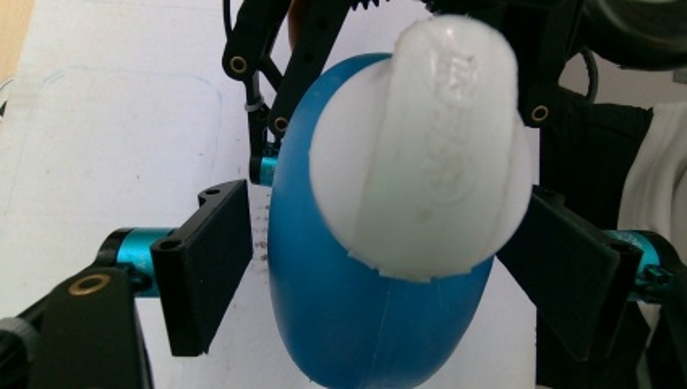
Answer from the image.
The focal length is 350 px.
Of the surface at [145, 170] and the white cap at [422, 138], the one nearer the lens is the white cap at [422, 138].
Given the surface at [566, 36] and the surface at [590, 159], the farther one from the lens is the surface at [590, 159].
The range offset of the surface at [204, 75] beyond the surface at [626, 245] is 26.5 cm.
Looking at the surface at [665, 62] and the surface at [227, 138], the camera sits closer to the surface at [227, 138].
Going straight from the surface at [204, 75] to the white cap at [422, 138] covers 32.6 cm.
